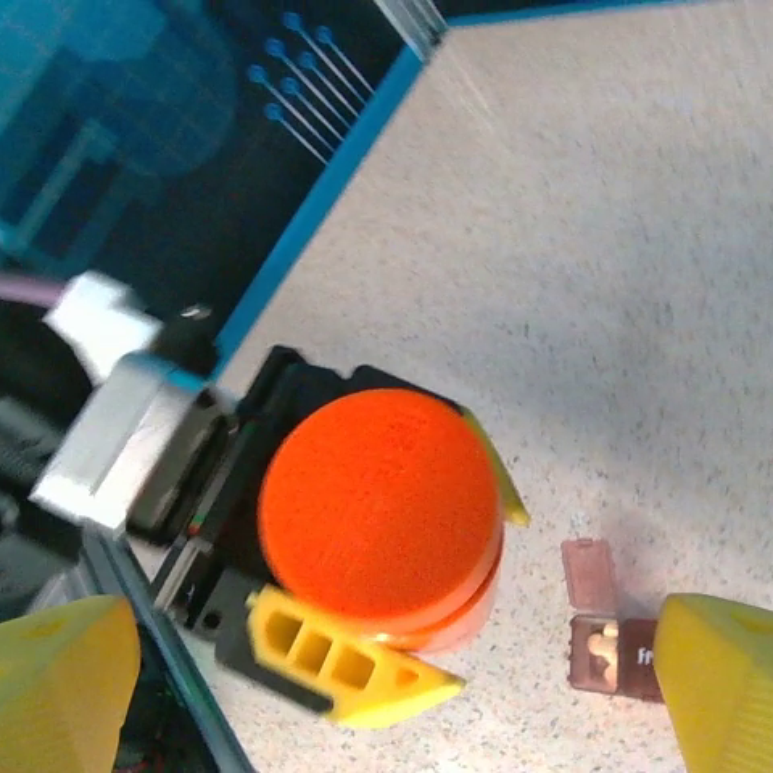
Does the orange round cap at [377, 506] measure wider than 0.1 m across?
no

What depth does the camera see the orange round cap at [377, 506] at?
0.127 m

